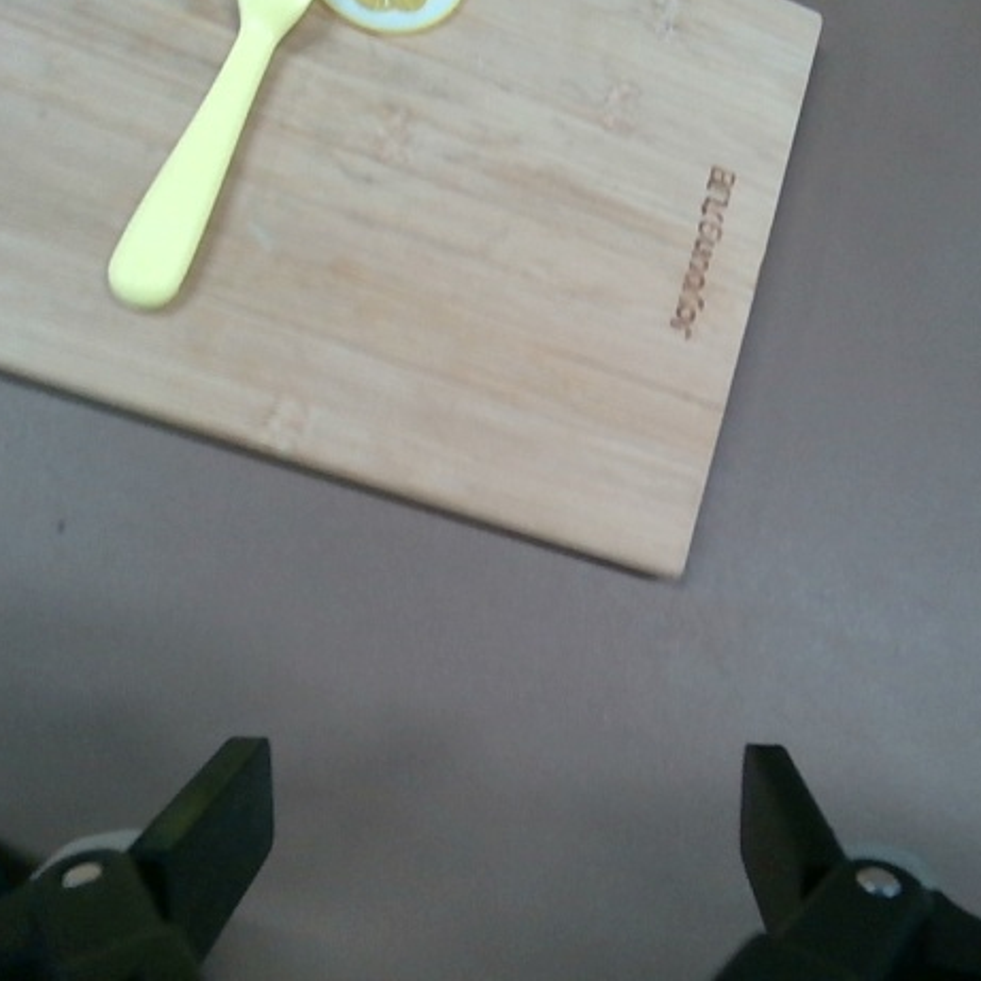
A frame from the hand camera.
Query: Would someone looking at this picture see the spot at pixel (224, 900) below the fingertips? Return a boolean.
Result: True
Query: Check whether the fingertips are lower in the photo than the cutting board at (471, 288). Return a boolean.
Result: True
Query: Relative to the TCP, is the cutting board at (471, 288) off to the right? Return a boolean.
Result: False
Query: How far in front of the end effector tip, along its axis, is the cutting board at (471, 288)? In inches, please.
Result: 5.3
